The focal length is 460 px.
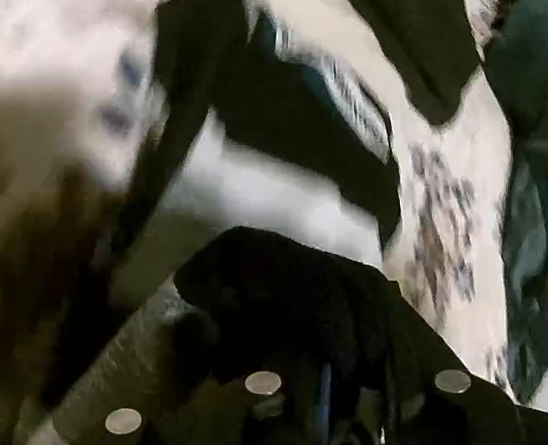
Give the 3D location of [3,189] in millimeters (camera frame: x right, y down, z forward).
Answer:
(-116, -11, 169)

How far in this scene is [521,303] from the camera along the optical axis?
0.676m

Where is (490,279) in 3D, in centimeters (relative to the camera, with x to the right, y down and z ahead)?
(30.5, 8.7, 59.6)

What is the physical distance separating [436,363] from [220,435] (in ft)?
0.147

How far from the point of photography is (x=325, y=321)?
10.2 centimetres

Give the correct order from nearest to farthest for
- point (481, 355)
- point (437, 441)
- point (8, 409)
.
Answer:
point (437, 441)
point (8, 409)
point (481, 355)

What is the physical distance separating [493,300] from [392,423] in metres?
0.620

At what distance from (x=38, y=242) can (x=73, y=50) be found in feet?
0.289

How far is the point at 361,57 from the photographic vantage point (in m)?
0.373

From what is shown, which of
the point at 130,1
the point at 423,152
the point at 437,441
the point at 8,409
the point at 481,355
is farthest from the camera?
the point at 481,355

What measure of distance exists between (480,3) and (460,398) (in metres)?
0.702

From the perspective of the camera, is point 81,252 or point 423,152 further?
point 423,152

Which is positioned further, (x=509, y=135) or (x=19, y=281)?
(x=509, y=135)

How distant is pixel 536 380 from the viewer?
2.441ft

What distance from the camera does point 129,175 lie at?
0.216 meters

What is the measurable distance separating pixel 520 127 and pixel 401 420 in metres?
0.699

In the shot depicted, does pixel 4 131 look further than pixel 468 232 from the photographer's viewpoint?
No

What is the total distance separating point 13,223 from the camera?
17.2cm

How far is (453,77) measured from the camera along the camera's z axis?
42.4 centimetres

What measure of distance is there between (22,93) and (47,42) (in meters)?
0.027

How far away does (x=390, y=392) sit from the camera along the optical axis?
0.264ft

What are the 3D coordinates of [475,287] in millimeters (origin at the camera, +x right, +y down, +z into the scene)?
(262, 91, 558)

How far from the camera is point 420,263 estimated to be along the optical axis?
0.451 meters
